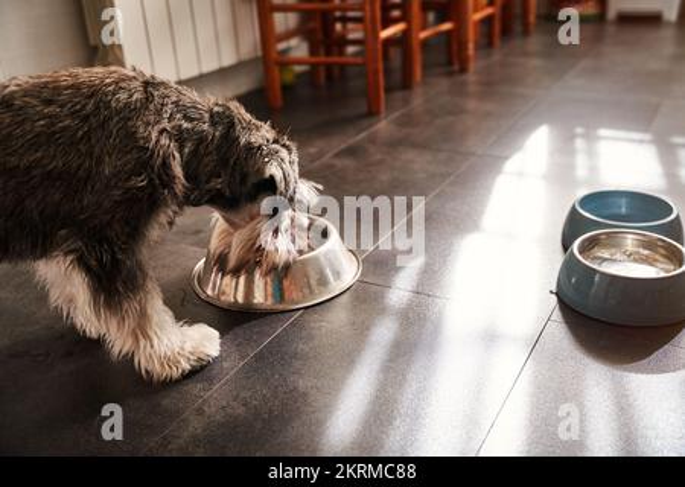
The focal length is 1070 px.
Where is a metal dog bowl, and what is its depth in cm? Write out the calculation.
Position in the image: (282, 283)
Opposite edges: (198, 294), (361, 265)
Size in the image = √((361 - 198)² + (294 - 265)²) = 166 px
Physical size ≈ 24.5 cm
Depth = focal length × physical size / size in the image = 1070 × 24.5 / 166 = 157.9 cm
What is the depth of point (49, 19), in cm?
215.4
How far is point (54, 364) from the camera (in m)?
1.458
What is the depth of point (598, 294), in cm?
147.0
